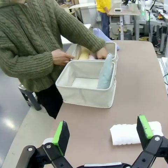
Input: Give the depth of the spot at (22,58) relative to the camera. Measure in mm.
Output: ~596mm.
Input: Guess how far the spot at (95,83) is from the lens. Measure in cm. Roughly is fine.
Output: ~77cm.
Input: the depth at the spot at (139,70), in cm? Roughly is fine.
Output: ~79cm.
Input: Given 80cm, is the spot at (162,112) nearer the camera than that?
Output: Yes.
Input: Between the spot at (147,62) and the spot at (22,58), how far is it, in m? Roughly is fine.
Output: ~0.82m.
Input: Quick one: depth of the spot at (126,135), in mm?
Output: ~447mm.
